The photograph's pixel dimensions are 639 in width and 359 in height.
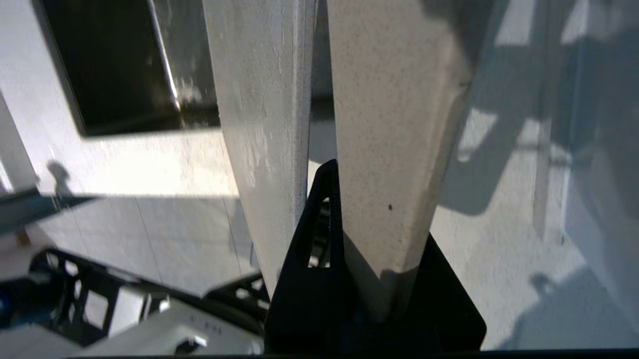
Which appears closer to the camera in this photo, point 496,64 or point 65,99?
point 496,64

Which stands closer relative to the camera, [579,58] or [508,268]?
[579,58]

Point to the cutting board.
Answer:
[394,124]

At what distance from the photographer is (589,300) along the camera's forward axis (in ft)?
1.05

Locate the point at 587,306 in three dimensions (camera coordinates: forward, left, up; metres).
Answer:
(0.324, -0.273, -0.130)

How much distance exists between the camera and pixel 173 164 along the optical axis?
0.48 m

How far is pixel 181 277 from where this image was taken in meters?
1.89

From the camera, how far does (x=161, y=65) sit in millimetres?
681

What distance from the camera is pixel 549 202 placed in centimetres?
31.8

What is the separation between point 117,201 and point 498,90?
2.13 metres

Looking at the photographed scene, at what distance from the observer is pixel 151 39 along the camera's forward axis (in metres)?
0.66

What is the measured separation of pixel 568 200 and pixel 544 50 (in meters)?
0.14

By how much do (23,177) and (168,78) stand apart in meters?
0.33

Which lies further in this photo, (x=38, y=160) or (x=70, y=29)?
(x=38, y=160)

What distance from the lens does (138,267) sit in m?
2.01

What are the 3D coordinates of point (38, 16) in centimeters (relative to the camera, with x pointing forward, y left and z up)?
(49.1, 43.1, 25.0)

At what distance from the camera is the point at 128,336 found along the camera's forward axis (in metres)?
0.44

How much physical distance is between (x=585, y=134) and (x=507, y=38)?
11.3 cm

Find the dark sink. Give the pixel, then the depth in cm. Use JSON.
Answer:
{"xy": [125, 65], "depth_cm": 61.3}
